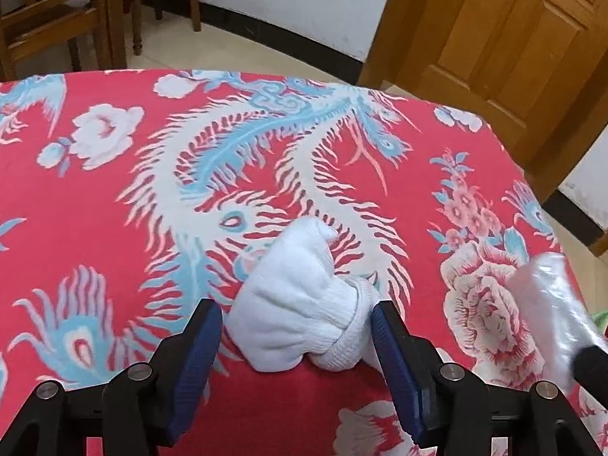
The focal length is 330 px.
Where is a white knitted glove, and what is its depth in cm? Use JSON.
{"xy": [290, 310], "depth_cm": 12.5}
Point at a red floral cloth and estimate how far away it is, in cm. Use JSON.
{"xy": [65, 232], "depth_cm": 15.6}
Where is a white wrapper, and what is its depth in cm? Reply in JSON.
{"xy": [560, 324], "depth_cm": 11.6}
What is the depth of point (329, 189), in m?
0.215
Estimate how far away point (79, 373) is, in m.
0.117
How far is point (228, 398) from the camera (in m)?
0.128
